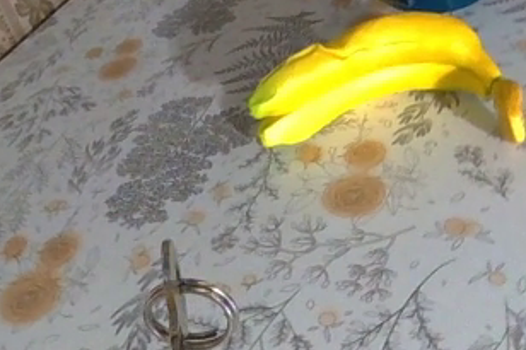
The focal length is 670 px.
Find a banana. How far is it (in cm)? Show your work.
Location: (386, 69)
Edge pixels: (261, 81), (504, 76)
Span in the image = √((504 − 261)² + (81 − 76)²) = 243 px
True span ≈ 15.2 cm
Distance from the camera = focal length × true span / span in the image = 670 × 15.2 / 243 = 41.9 cm
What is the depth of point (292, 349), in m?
0.348
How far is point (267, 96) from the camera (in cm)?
45.1
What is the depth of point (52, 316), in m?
0.418
